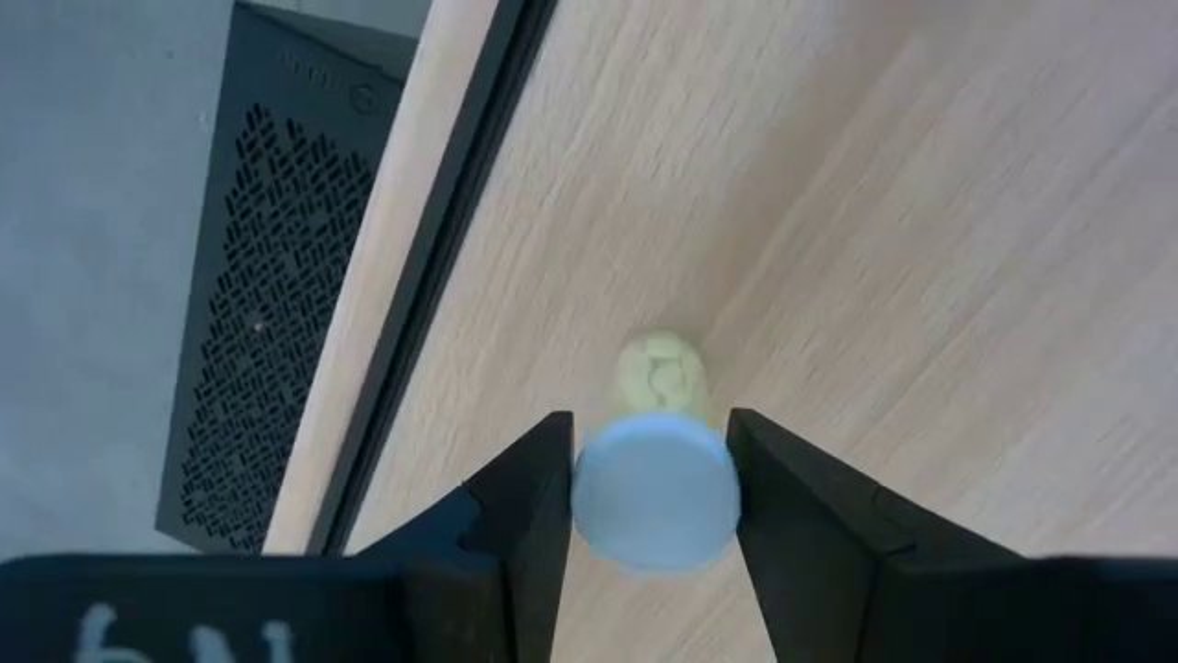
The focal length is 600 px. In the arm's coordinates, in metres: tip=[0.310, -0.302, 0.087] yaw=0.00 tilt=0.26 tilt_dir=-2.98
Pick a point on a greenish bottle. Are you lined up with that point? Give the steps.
Greenish bottle: pixel (658, 483)
Going straight down, the gripper lands at: (653, 436)
Offset right in the picture ≈ 0.004 m
Offset up in the picture ≈ 0.003 m
Picture right, in the arm's axes = (cos(yaw), sin(yaw)) = (cos(0.00), sin(0.00)) = (1.000, 0.000)
Picture up, in the arm's axes = (-sin(yaw), cos(yaw)) = (0.000, 1.000)
Move = offset right × picture right + offset up × picture up = 0.004 × (1.000, 0.000) + 0.003 × (0.000, 1.000) = (0.004, 0.003) m
Target = tip + move = (0.310, -0.302) + (0.004, 0.003) = (0.314, -0.299) m
Distance to move = √(0.004² + 0.003²) = 0.005 m
Lined up (within 0.02 m)? 0.005 < 0.02, so yes
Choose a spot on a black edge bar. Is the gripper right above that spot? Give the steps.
Black edge bar: pixel (442, 240)
Going straight down, the gripper lands at: (653, 436)
Offset right in the picture ≈ -0.060 m
Offset up in the picture ≈ 0.024 m
Picture right, in the arm's axes = (cos(yaw), sin(yaw)) = (cos(0.00), sin(0.00)) = (1.000, 0.000)
Picture up, in the arm's axes = (-sin(yaw), cos(yaw)) = (0.000, 1.000)
Move = offset right × picture right + offset up × picture up = -0.060 × (1.000, 0.000) + 0.024 × (0.000, 1.000) = (-0.060, 0.024) m
Target = tip + move = (0.310, -0.302) + (-0.060, 0.024) = (0.250, -0.278) m
Distance to move = √((-0.060)² + 0.024²) = 0.065 m
Lined up (within 0.02 m)? 0.065 ≥ 0.02, so no
